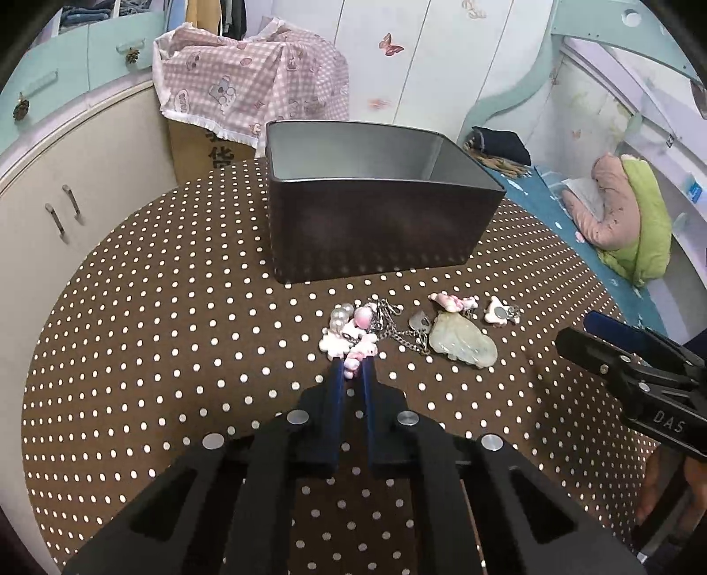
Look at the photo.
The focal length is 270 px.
Operator: What's the 3D distance the white charm near (502, 312) to the pink clip near (453, 302)? Answer in cm.
Robot: 4.3 cm
Operator: How far are the dark open tin box near (380, 230) and the brown dotted table near (155, 310) from each other? Answer in cm.
Robot: 14.1 cm
Operator: Any idea how far point (527, 178) is from the pale green jade pendant near (464, 339)? Answer in cm.
Robot: 154.7 cm
